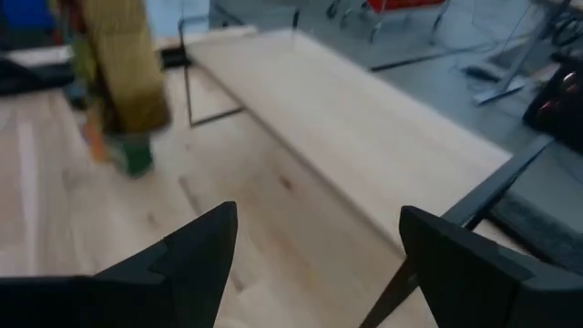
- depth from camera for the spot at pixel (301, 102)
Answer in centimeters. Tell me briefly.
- 34.2 cm.
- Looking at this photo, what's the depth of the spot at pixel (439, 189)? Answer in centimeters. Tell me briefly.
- Close to 26.2 cm.
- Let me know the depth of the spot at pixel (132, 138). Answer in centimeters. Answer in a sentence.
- Its depth is about 19.0 cm.
